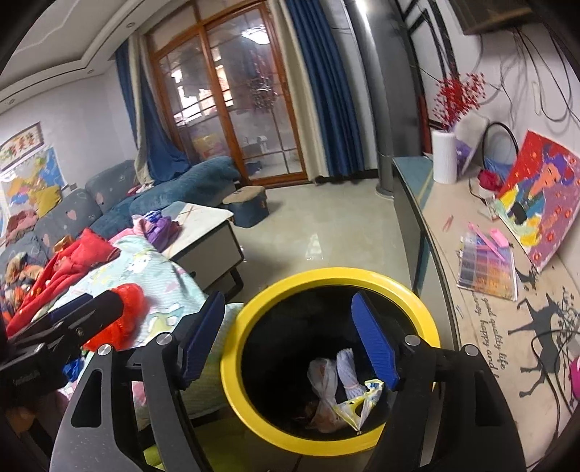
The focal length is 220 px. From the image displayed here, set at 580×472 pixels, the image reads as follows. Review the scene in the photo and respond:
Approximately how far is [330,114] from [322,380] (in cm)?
177.4

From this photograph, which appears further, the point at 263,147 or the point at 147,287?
the point at 263,147

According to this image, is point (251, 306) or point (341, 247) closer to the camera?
point (251, 306)

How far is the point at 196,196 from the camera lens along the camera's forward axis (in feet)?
5.727

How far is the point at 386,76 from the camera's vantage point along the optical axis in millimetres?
1081

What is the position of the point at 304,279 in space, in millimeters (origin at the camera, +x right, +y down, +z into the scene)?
(26, 63, 339)

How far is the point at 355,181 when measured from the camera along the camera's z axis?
1955 millimetres

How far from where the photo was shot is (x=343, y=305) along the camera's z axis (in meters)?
0.346

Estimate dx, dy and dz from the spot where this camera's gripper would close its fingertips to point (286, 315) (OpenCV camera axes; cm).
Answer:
(-0.4, 8.6, 21.2)

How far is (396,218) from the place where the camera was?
51.92 inches

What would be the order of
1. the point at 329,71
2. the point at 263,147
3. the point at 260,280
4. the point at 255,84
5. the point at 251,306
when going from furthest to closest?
the point at 263,147, the point at 255,84, the point at 329,71, the point at 260,280, the point at 251,306

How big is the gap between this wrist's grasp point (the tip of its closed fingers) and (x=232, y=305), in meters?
0.206

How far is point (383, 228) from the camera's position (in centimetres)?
126.6

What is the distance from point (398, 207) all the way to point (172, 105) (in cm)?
282.8

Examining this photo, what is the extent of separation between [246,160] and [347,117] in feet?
4.264

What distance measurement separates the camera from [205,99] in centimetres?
209.0

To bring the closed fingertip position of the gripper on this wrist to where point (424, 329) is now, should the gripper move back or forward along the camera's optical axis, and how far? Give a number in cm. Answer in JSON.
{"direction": "forward", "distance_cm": 8.9}

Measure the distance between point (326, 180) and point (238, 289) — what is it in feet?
4.761

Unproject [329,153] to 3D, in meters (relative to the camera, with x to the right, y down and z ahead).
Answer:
(0.354, -0.720, 1.776)

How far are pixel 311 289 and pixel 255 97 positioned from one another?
2314 millimetres

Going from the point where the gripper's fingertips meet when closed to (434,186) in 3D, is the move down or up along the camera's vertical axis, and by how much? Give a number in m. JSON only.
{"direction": "up", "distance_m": 0.223}

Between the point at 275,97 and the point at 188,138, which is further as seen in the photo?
the point at 188,138

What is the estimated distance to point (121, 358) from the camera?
6.2 cm

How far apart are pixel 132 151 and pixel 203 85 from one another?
1.491 metres

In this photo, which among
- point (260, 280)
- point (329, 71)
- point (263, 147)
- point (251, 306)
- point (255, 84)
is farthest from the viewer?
point (263, 147)

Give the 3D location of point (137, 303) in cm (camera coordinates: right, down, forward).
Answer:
(-22.5, 9.7, 26.8)

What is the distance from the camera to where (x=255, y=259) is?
1332mm
